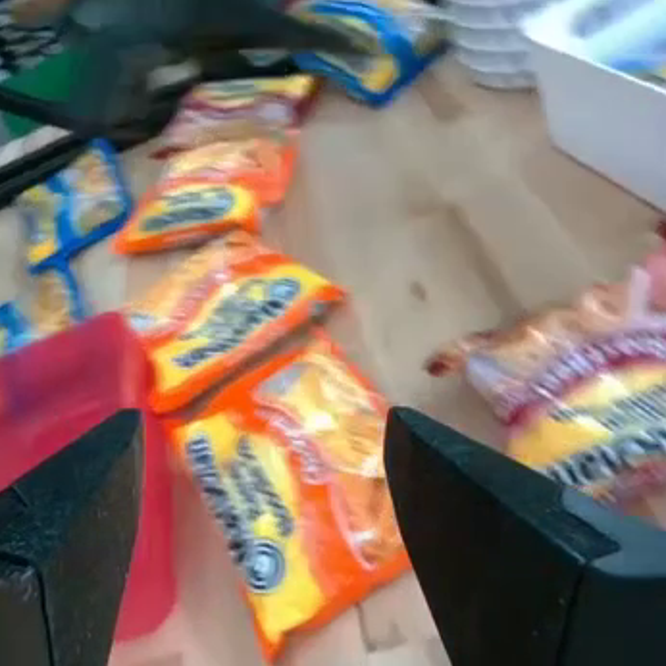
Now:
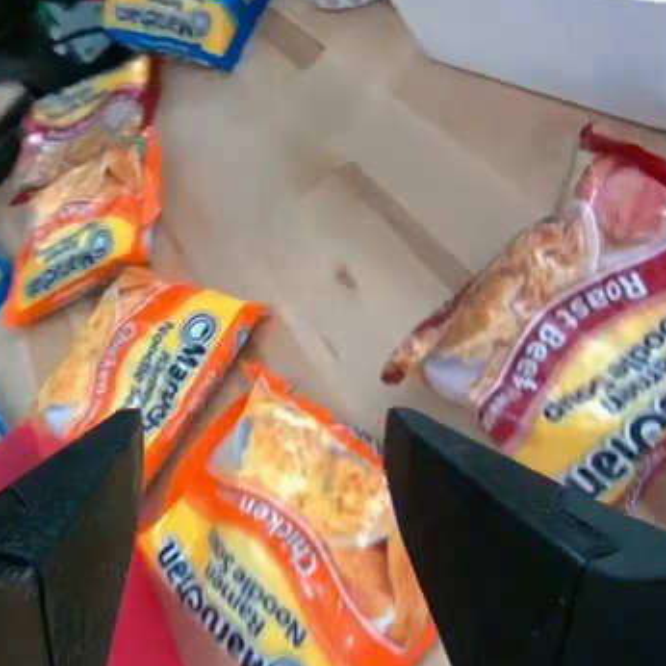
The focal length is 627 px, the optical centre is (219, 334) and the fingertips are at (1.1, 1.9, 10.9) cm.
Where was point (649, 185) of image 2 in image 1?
out of view
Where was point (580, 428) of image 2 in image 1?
[578, 434]
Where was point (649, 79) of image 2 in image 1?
out of view
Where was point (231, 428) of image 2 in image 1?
[285, 368]
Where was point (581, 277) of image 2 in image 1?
[619, 326]
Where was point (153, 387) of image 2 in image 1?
[228, 323]
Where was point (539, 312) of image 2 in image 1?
[574, 343]
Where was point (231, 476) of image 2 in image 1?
[273, 400]
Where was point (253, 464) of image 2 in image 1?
[295, 395]
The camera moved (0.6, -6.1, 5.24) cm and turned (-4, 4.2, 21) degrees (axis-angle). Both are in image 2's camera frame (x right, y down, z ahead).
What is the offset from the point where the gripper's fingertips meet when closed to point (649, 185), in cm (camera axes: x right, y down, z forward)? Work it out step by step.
Match in image 1: out of view, so can't triangulate
Estimated depth ≈ 23.0 cm
Right of the camera ≈ 16.0 cm
Down from the camera ≈ -5.5 cm
Offset = (right, down, depth) - fingertips = (16.0, -5.5, 23.0) - (1.1, 1.9, 10.9) = (14.9, -7.4, 12.1) cm
Between the fingers? no
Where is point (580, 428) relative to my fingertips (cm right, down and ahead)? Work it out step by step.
Match in image 1: (578, 434)
Lens distortion: small
With the camera's turn undone = (578, 434) rotated by (4, -4.2, -21) degrees = (523, 266)
Shift in y = 266 - 428 = -162 px
Pixels from centre = 266 - 334 = -68 px
Depth = (focal length × move down - pixels from centre × move ahead) / shift = (627 × (-6.1) - (-68) × 5.24) / (-162) = (-3824.7 - (-356.32)) / (-162) = -3468.38 / (-162) = 21.4 cm
Right of the camera ≈ 12.5 cm
Down from the camera ≈ 3.2 cm
Offset = (right, down, depth) - fingertips = (12.5, 3.2, 21.4) - (1.1, 1.9, 10.9) = (11.4, 1.3, 10.5) cm
Between the fingers? no
